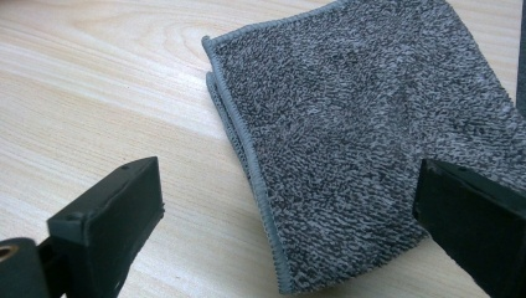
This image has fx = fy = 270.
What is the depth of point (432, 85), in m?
0.141
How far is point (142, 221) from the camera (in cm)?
7.8
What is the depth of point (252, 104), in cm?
14.7
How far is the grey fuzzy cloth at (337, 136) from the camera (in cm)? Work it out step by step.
Actual size ≈ 13.5 cm
Edges: (245, 169), (496, 80)
Size in the image = √((496 - 245)² + (169 - 80)²) = 266 px
Depth = focal length × actual size / size in the image = 270 × 13.5 / 266 = 13.7 cm
